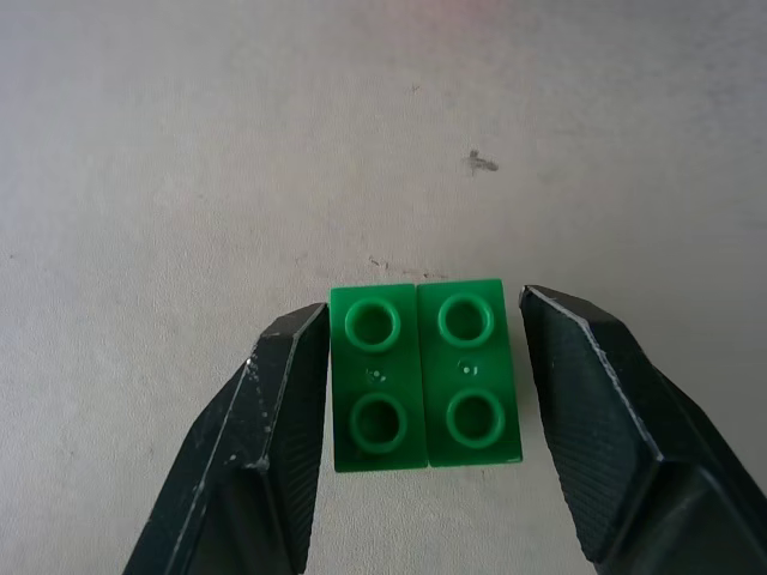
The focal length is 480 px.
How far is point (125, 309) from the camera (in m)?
0.115
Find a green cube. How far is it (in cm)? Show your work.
Location: (470, 398)
Edges: (461, 281), (475, 464)
Size in pixels = √((475 - 461)² + (464 - 281)²) = 184 px
Real size ≈ 3.3 cm
Depth = focal length · real size / size in pixels = 480 · 3.3 / 184 = 8.6 cm
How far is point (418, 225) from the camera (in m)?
0.119
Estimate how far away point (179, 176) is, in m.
0.124
